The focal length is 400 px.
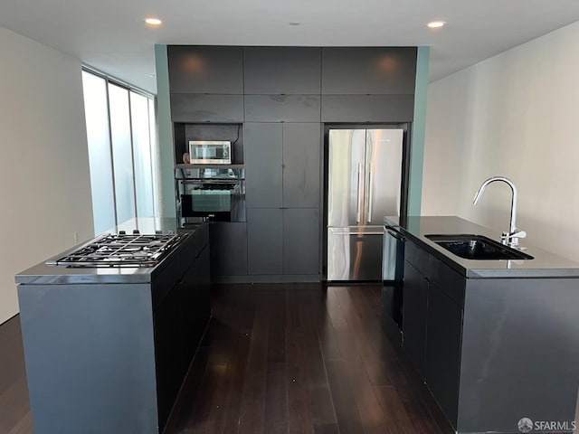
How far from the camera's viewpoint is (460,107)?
5.88 m

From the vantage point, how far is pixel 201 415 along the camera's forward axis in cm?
234

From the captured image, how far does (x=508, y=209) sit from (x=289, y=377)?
3430mm

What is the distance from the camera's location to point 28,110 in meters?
3.92

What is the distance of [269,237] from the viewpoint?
4.72 meters

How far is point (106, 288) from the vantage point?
6.39 feet

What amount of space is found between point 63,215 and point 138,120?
137 inches

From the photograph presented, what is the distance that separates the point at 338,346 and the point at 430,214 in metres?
4.59

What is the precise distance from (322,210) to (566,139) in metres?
2.49

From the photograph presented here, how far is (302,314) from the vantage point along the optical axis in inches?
152

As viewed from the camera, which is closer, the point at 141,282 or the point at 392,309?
the point at 141,282

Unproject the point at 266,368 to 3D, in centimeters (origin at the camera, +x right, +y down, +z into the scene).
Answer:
(-17, 109, 287)

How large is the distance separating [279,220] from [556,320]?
3103 millimetres

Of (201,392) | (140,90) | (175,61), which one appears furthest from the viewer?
(140,90)

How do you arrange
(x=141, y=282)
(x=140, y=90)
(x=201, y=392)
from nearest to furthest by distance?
(x=141, y=282)
(x=201, y=392)
(x=140, y=90)

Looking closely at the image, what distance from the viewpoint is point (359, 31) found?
12.2 ft

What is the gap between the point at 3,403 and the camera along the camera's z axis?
2436 millimetres

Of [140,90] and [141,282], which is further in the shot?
[140,90]

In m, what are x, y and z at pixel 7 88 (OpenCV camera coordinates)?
(-2.56, -1.17, 3.62)

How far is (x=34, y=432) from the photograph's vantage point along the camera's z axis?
204 cm

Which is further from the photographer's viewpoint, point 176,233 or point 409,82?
point 409,82

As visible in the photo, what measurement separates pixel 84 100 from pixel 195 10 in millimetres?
2806

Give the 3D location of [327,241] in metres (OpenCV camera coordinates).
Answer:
(0.45, 0.30, 4.78)
